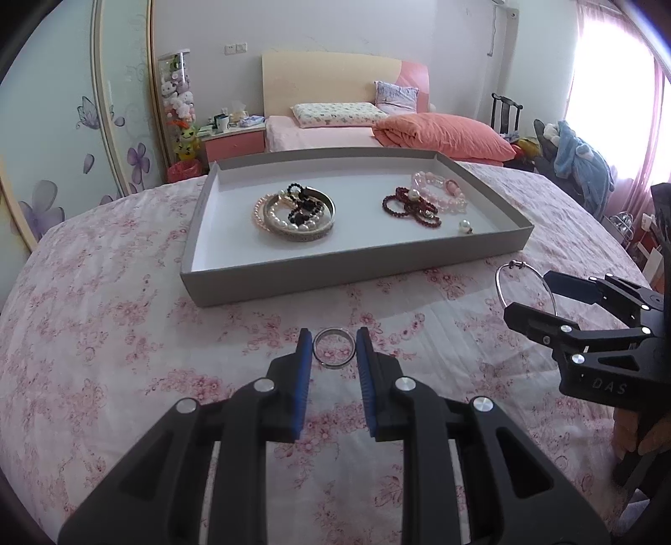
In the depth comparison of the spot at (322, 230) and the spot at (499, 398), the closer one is the spot at (499, 398).
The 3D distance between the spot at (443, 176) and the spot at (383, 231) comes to 18.7 cm.
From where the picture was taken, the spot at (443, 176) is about 34.1 cm away.
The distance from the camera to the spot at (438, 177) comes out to 32.4 cm.
